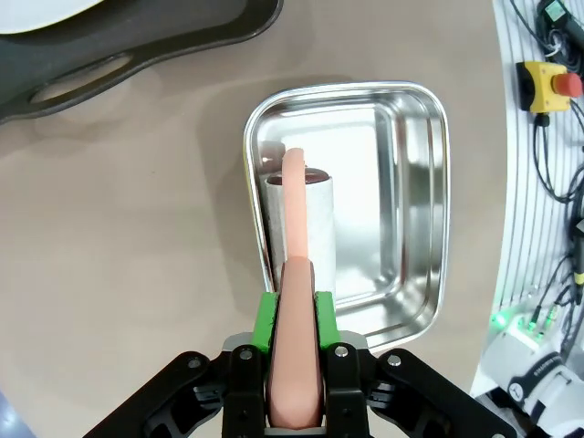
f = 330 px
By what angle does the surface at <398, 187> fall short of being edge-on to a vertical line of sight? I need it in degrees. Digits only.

41

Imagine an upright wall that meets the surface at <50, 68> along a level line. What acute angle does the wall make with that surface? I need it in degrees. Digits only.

89

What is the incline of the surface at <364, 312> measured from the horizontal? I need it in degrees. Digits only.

75

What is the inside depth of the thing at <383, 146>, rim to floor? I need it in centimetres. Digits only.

5.6

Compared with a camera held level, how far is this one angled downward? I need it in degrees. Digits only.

70

